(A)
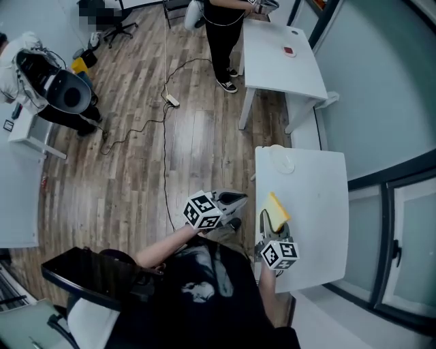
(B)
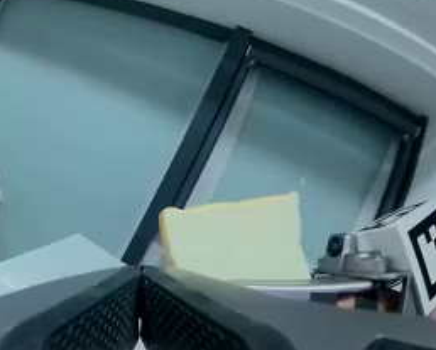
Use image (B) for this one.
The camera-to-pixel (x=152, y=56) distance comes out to 43.5 inches.
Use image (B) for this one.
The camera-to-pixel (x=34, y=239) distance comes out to 43.0 inches.
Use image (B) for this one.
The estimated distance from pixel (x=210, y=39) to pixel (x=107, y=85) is 21.5 inches.
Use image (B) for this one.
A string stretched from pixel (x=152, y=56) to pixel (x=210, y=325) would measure 48.4 inches.
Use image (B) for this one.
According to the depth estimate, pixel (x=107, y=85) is 43.3 inches from the camera.
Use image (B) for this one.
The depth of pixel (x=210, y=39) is 43.7 inches.
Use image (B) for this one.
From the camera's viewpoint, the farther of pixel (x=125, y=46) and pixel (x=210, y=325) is pixel (x=125, y=46).
